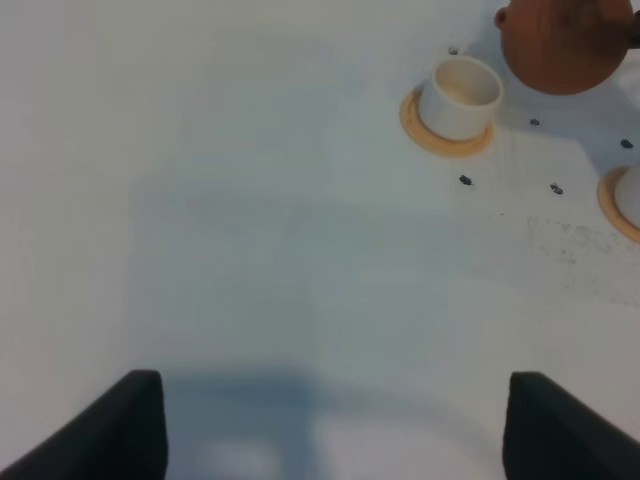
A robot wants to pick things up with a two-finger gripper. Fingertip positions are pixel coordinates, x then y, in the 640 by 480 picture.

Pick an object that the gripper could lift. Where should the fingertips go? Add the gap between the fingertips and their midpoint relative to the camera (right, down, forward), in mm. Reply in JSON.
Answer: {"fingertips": [[418, 83], [497, 134]], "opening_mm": 77, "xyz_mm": [112, -88, 400]}

